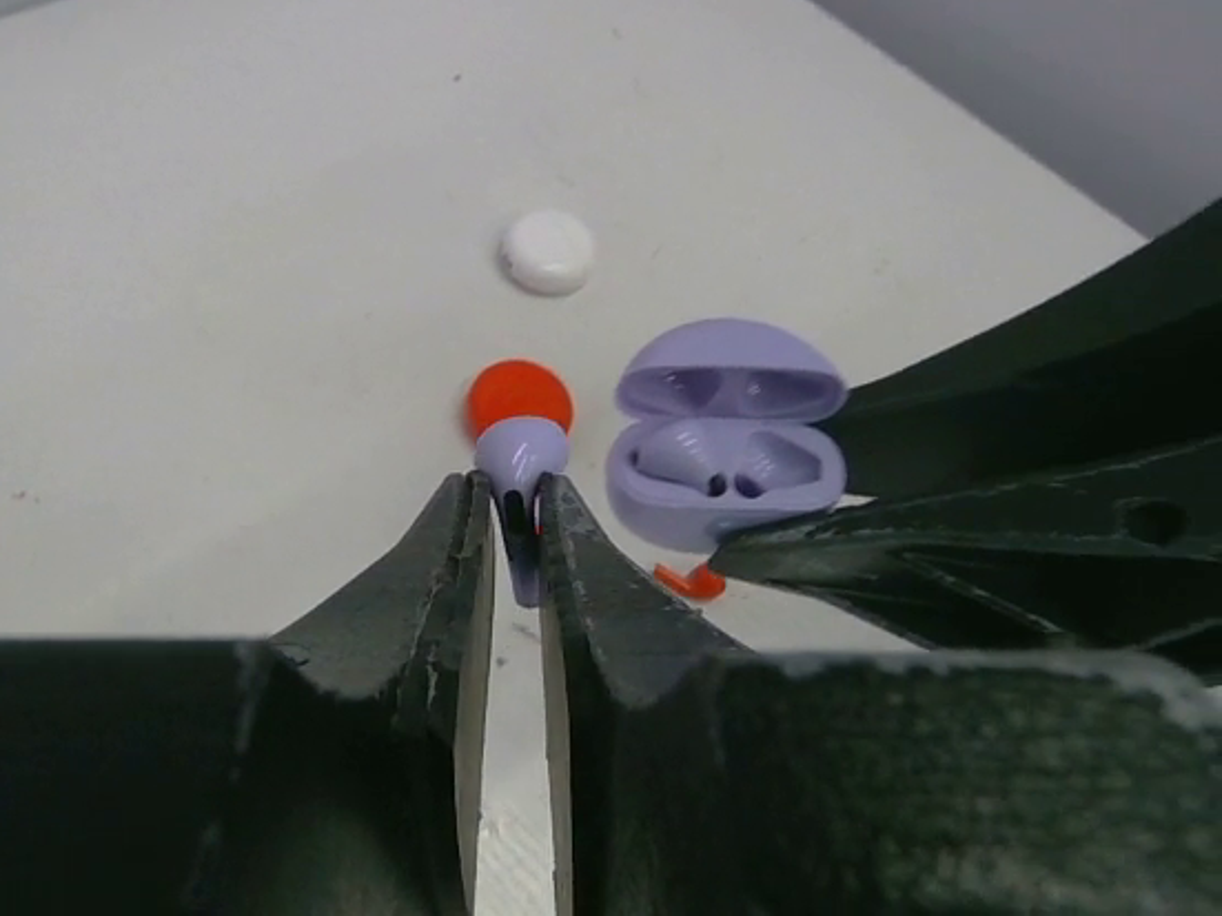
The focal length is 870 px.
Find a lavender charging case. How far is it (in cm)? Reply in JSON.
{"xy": [721, 455], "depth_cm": 17.6}
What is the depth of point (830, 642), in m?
0.374
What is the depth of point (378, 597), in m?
0.091
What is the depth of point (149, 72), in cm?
50.0
